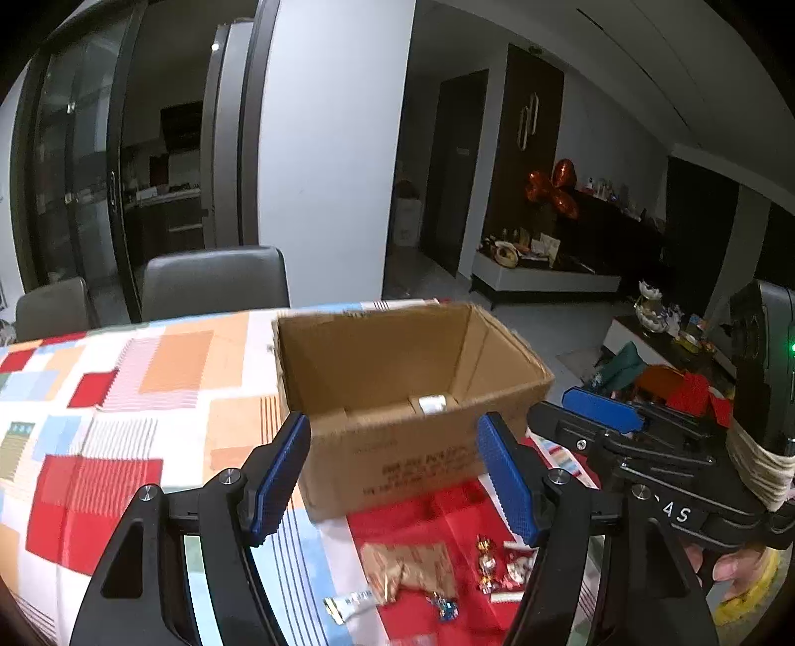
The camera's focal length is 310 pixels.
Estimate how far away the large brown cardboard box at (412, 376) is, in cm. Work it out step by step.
True size ≈ 19.5 cm
Edge pixels: (397, 309), (439, 488)
Size in pixels = √((439 − 397)² + (488 − 309)²) = 184 px
Depth = focal length × true size / size in pixels = 310 × 19.5 / 184 = 32.9 cm
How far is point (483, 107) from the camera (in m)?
2.048
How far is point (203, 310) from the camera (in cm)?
59.4
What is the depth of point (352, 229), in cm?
132.6
